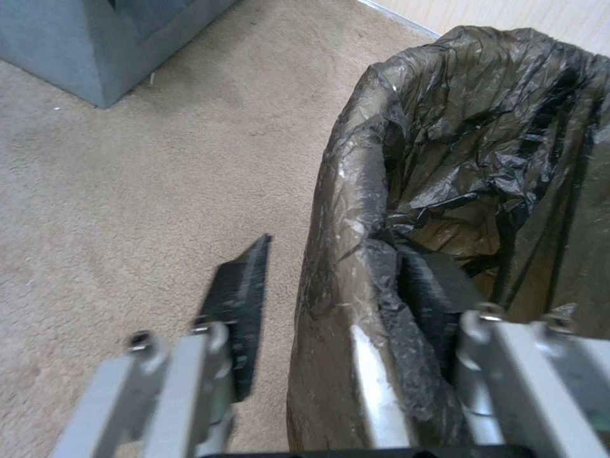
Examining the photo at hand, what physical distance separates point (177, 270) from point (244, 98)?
0.730 feet

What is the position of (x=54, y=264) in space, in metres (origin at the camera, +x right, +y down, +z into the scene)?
(-0.229, 0.022, 0.286)

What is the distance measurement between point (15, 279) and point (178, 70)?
0.273 m

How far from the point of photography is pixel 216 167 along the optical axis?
14.96 inches

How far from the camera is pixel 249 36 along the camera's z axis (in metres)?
0.508

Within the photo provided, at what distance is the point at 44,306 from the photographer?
268 millimetres

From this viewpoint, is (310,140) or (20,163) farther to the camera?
(310,140)

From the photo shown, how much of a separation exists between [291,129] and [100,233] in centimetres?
25.3

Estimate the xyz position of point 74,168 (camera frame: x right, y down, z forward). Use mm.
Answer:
(-249, -52, 336)

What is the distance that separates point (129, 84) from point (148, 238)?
0.182 meters

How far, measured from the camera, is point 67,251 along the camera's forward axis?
0.294 metres

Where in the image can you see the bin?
(482, 126)

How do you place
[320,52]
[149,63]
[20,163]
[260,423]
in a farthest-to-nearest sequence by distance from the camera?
[320,52], [149,63], [20,163], [260,423]

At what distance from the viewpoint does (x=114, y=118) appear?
0.376 m

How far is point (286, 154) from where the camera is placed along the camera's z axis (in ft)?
1.369

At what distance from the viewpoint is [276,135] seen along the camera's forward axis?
0.429 metres

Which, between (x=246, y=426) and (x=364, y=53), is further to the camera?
(x=364, y=53)

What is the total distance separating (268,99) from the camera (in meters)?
0.456
